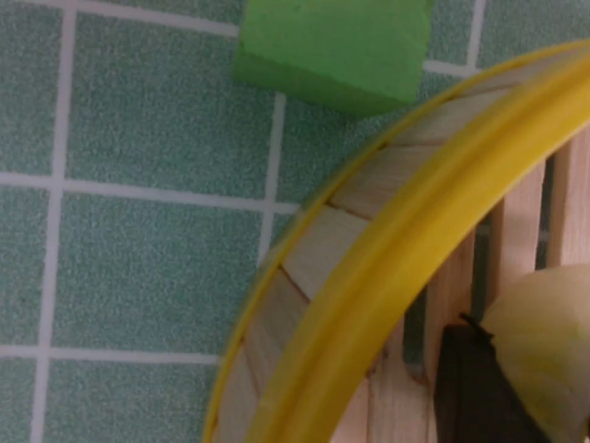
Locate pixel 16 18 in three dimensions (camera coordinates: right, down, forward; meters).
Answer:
(-0.059, -0.043, 0.121)

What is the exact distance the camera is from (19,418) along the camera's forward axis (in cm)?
12.9

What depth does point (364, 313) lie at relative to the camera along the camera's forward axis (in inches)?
2.86

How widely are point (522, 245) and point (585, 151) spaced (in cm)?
2.5

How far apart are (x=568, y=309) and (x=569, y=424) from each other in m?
0.02

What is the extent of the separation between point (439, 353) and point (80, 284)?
0.267 feet

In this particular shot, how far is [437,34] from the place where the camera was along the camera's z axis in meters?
0.14

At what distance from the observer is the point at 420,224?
0.07 m

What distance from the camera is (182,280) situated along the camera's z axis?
0.437 feet

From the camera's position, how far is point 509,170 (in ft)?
0.25

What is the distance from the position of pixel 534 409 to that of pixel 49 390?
0.10 m

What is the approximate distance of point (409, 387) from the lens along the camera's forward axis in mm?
116

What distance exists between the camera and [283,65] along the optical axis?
0.10 m

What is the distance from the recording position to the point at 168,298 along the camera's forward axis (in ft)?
0.44

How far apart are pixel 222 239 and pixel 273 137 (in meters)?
0.03

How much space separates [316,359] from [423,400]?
5.3 cm

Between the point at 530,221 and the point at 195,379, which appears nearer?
the point at 530,221

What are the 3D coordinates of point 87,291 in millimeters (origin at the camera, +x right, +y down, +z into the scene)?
(-47, 16, 129)

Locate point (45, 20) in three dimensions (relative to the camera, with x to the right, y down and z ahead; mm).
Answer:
(-53, -43, 122)
